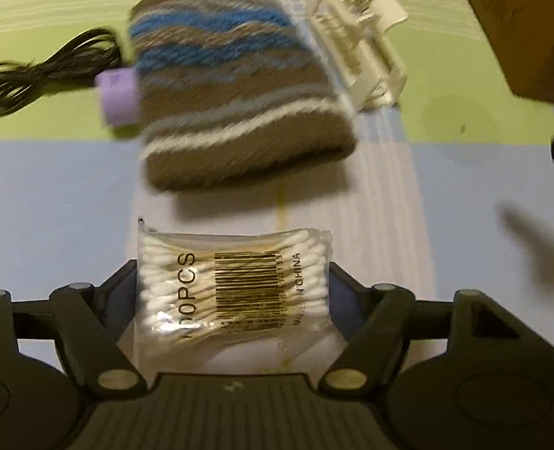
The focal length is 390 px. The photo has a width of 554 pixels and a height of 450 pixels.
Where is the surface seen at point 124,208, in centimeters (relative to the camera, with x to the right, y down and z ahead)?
(-7.2, -0.7, 17.5)

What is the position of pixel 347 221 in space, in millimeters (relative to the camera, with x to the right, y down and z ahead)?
(34, -1, 187)

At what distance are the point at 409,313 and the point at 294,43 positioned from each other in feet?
0.45

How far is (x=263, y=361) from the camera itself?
0.493ft

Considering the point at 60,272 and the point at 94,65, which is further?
the point at 94,65

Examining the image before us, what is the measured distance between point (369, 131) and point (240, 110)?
0.290ft

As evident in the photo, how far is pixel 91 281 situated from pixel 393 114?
0.604 ft

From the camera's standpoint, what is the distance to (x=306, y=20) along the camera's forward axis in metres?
0.23

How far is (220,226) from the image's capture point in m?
0.18

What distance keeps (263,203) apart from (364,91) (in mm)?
82

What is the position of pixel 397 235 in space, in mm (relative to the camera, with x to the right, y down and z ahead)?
(60, 6, 188)

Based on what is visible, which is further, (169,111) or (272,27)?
(272,27)

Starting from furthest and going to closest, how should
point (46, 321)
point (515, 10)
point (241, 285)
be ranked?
point (515, 10), point (241, 285), point (46, 321)

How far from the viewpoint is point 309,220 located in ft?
0.61

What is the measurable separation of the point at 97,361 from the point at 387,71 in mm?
199

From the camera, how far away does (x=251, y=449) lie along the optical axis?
4.9 centimetres

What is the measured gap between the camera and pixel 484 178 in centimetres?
20.7

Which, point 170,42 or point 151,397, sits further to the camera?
point 170,42

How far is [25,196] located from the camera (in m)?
0.17

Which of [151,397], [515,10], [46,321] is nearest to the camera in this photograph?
[151,397]

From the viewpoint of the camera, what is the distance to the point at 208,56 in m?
0.16

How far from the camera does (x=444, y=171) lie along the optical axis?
0.20m

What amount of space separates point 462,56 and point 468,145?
0.262 ft
